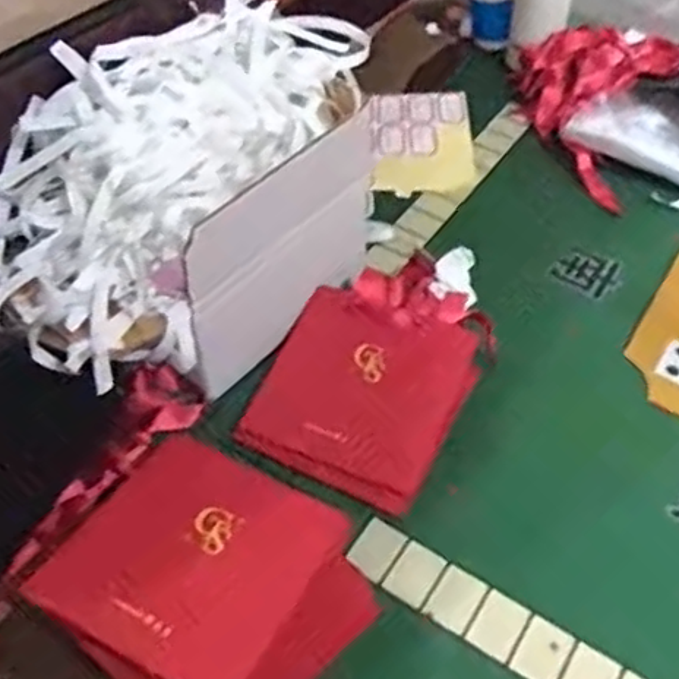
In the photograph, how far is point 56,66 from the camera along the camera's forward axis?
546mm

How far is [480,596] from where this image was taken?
556 millimetres

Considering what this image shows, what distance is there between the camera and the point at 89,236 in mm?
526

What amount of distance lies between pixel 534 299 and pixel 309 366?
20.6 cm

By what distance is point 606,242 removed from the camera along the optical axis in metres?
0.764

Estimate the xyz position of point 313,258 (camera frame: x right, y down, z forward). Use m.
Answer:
(-0.020, -0.065, 0.661)

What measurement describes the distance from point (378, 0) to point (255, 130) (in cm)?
38.1

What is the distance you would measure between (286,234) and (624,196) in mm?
373

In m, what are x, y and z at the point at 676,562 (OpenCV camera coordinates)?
(0.229, 0.151, 0.569)

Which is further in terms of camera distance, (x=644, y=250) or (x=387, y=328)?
(x=644, y=250)

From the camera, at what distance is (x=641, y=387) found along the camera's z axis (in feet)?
2.160

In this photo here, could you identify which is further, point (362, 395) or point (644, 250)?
point (644, 250)

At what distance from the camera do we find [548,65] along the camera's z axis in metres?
0.856

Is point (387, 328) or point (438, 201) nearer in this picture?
point (387, 328)

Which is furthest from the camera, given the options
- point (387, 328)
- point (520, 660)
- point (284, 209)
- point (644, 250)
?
point (644, 250)

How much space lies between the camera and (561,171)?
32.12 inches

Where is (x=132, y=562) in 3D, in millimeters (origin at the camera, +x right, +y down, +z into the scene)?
(-122, 131, 509)

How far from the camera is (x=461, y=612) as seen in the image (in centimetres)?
55.0

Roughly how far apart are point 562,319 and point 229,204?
30.9cm

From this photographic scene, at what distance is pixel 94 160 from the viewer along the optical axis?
0.547 m

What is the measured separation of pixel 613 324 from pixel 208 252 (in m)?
0.352

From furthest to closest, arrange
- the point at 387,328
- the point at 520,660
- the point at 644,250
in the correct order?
the point at 644,250
the point at 387,328
the point at 520,660

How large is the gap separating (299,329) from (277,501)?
0.169 metres
